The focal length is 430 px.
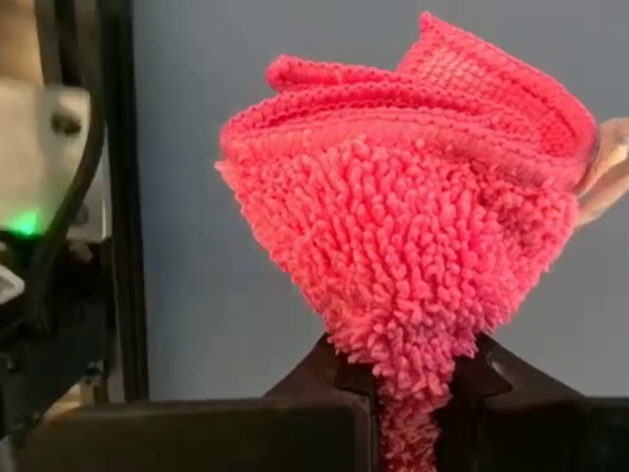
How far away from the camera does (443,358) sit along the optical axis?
0.071 m

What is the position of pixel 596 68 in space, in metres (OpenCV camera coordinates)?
(0.099, -0.059, 0.139)

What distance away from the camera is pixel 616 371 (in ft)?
0.577

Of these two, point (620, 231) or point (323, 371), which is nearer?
point (323, 371)

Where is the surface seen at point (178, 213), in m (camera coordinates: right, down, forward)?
(-0.055, -0.009, 0.179)

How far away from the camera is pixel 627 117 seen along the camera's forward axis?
142 millimetres

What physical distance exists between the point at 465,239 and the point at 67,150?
14.0 centimetres

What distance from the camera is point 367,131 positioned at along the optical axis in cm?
8.4

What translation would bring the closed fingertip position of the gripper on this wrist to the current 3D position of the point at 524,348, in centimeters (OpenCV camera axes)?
(7.2, 2.9, 7.0)

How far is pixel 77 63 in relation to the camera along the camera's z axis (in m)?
0.155

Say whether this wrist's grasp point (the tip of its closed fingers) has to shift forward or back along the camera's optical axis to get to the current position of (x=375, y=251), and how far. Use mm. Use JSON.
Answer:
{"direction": "back", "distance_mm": 29}

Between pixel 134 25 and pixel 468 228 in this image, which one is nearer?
pixel 468 228

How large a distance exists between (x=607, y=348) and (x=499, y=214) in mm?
140

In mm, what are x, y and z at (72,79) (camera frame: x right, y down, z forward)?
(-85, -55, 158)

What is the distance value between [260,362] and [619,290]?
0.160 metres

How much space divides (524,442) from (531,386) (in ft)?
0.060

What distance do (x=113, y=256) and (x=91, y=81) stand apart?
63 millimetres

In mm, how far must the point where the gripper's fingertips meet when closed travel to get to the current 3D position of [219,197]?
95

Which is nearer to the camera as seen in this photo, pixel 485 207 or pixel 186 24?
pixel 485 207

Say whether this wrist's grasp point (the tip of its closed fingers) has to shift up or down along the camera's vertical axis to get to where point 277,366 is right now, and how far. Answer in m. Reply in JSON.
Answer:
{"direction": "down", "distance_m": 0.040}

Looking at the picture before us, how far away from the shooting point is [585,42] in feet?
0.450

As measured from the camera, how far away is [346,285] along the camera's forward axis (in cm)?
8.1

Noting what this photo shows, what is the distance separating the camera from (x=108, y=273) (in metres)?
0.176

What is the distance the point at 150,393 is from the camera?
0.211 m

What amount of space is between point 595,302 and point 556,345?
25mm
